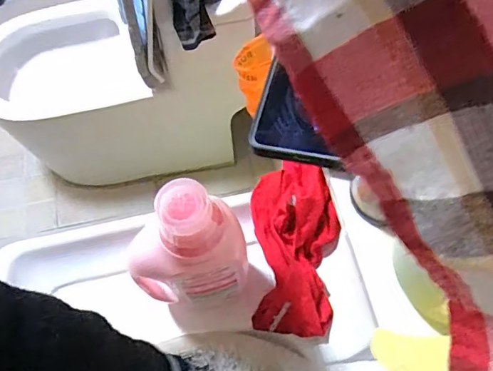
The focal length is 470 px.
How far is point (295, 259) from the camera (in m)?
0.55
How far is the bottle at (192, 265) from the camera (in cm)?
49.3
